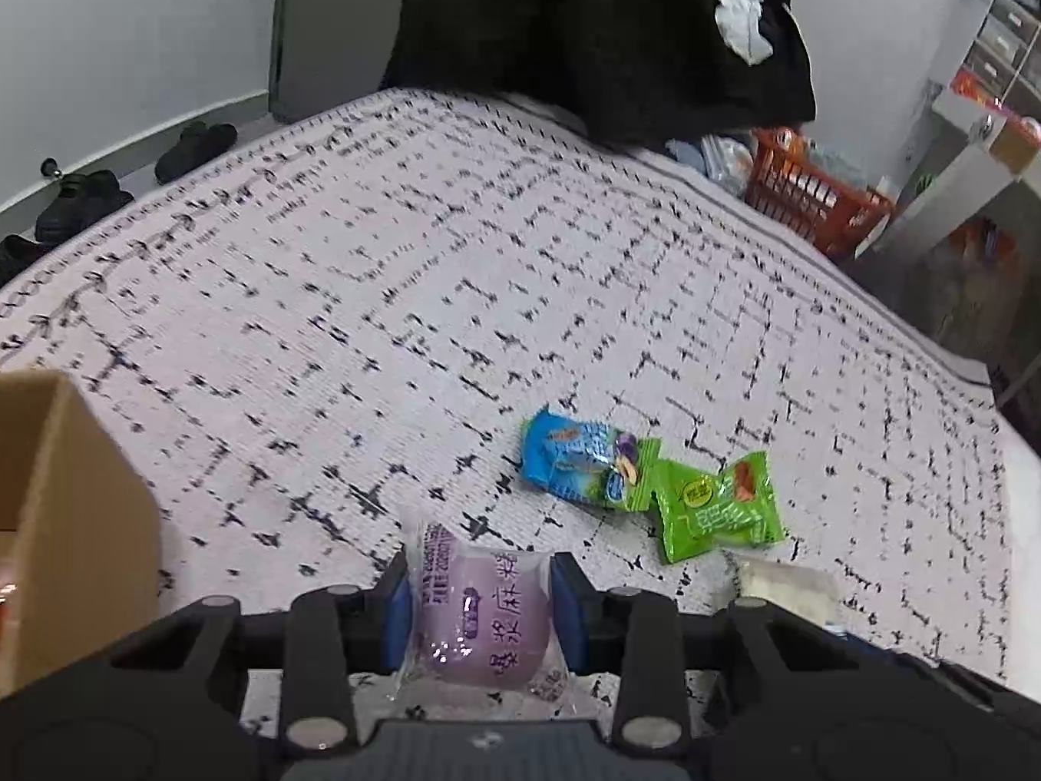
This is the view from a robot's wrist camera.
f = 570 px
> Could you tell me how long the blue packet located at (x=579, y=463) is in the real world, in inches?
about 2.3 inches
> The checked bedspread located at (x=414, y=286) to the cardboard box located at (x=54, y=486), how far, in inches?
about 8.7 inches
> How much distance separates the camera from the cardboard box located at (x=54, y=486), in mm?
about 111 millimeters
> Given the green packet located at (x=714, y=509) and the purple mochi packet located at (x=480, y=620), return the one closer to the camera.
the purple mochi packet
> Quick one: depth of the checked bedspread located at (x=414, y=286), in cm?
about 30.2 centimeters
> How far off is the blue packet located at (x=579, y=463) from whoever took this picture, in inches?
about 9.3 inches
